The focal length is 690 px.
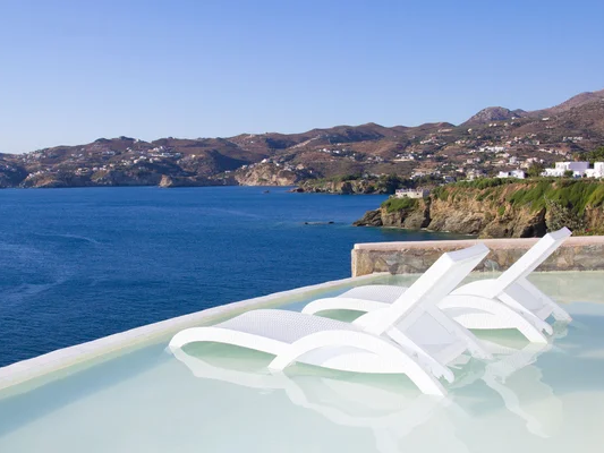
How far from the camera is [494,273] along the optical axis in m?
9.24

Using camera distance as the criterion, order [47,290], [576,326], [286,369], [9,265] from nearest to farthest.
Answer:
[286,369]
[576,326]
[47,290]
[9,265]

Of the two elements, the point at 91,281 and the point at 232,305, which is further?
the point at 91,281

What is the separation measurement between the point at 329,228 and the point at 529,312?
163 feet

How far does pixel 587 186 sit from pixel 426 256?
39059 millimetres

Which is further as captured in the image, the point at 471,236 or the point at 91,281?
the point at 471,236

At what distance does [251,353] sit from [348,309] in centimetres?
145

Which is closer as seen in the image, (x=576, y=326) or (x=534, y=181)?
(x=576, y=326)

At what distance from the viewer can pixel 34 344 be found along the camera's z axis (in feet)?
60.6

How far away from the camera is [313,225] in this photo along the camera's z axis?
57810 mm

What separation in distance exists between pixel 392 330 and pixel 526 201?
45.4 meters

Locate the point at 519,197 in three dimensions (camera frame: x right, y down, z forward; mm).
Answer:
(15204, -2020, 48329)

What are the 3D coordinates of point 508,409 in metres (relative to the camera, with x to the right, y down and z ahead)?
(1.27, 1.12, 4.24)

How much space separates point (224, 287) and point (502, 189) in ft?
95.2

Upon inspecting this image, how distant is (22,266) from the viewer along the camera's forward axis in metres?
33.9

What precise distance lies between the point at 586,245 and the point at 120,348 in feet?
21.4

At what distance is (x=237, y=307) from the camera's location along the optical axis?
6.56m

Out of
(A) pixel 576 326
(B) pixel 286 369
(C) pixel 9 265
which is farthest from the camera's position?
(C) pixel 9 265

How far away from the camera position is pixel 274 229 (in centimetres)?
5509

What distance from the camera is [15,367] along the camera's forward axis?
15.0 feet

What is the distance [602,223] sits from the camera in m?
39.2

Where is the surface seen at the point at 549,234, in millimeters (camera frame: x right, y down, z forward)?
(2163, 75, 6062)

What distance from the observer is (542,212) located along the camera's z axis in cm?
4512
